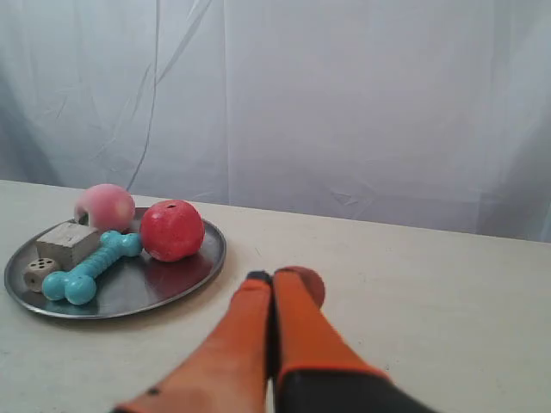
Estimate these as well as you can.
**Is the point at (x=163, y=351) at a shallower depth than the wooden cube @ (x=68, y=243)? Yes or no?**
yes

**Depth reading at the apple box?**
I can't tell, because I don't see any apple box.

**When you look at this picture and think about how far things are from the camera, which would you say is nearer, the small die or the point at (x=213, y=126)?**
the small die

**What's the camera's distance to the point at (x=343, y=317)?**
18.2 in

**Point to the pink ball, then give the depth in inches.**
(x=106, y=207), 22.5 in

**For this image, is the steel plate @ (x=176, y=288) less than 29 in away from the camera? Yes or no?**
yes

